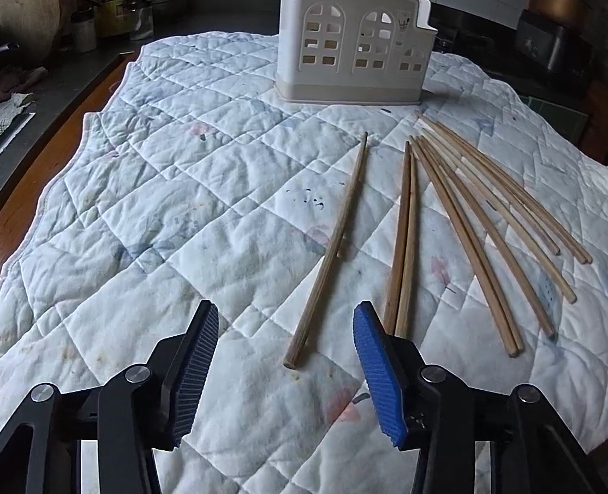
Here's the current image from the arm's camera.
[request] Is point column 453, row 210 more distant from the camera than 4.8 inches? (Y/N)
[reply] Y
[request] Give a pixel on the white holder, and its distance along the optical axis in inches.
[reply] column 351, row 43, 12.5 inches
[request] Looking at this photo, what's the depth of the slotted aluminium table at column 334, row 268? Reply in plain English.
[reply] I can't see the slotted aluminium table here.
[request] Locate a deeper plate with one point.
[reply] I can't spot any deeper plate.
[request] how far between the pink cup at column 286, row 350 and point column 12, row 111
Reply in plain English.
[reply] I can't spot any pink cup.
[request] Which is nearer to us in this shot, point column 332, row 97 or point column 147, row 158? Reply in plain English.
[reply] Closer: point column 147, row 158
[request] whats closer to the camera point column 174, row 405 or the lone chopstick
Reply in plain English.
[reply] Point column 174, row 405 is the nearer one.
